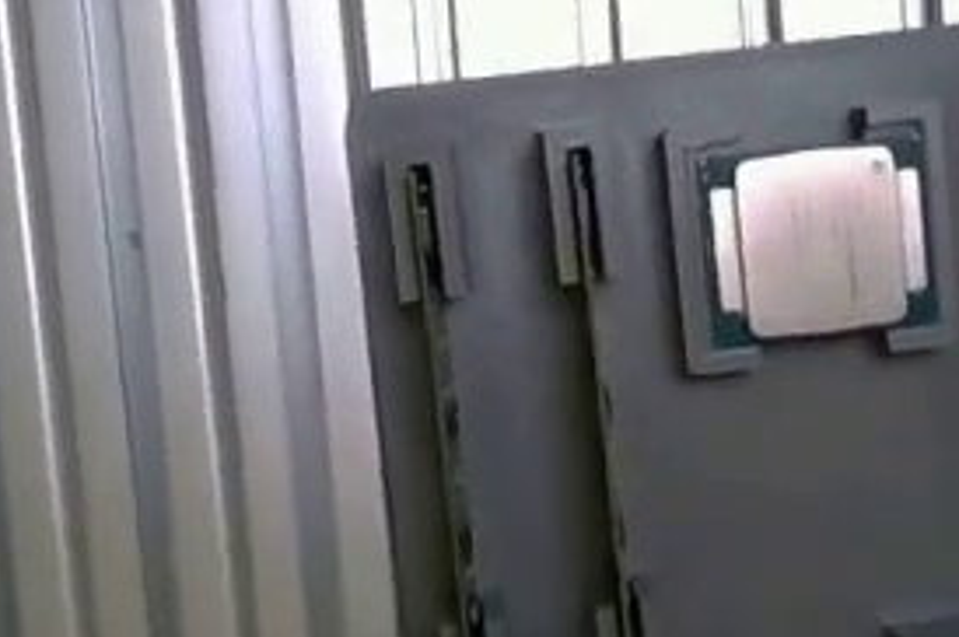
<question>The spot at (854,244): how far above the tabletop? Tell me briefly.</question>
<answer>It's 1.8 cm up.</answer>
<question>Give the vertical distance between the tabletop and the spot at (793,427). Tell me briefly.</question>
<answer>It's 0.0 cm up.</answer>
